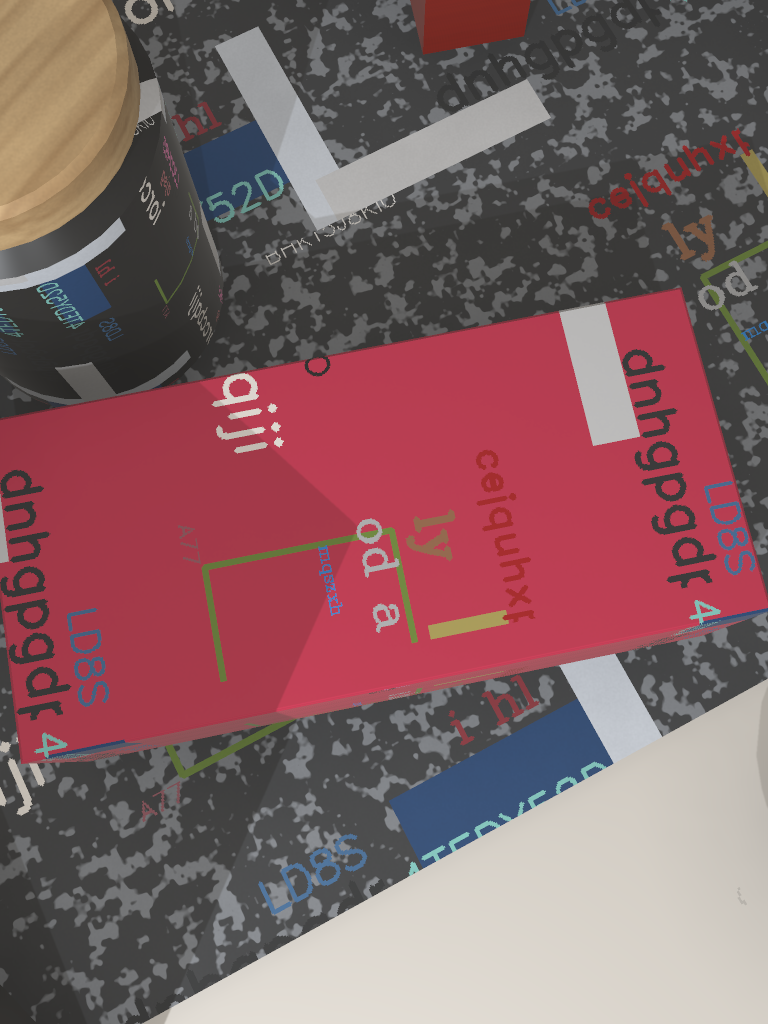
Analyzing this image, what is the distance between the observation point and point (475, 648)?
0.258 m

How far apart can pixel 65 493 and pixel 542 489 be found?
0.118m

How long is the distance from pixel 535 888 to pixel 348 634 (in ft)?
0.346

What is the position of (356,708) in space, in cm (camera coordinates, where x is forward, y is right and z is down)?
(31.6, -0.8, 5.8)

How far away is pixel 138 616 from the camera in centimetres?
26.0

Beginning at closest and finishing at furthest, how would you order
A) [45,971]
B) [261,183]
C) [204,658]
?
[204,658], [45,971], [261,183]

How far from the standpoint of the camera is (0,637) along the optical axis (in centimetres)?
32.1

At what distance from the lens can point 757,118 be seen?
356mm

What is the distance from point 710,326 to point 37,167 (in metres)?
0.212

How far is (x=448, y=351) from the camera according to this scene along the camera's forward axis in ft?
0.899

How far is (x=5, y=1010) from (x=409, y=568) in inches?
6.47

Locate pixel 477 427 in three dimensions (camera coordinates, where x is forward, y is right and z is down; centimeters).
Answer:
(27.0, 2.3, -2.1)

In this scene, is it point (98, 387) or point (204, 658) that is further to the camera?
point (98, 387)

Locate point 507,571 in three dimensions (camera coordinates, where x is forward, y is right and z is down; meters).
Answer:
(0.262, 0.030, 0.014)

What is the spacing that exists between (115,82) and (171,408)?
78 millimetres

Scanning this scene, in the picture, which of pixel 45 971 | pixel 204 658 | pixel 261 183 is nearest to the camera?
pixel 204 658

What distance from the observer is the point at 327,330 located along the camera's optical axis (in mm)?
341

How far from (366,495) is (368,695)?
0.163ft

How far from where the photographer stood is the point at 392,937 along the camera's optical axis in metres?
0.305

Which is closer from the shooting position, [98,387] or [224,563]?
[224,563]

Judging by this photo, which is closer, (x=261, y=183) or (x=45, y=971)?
(x=45, y=971)

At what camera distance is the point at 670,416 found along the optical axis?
0.886 ft

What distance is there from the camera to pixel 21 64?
227 millimetres
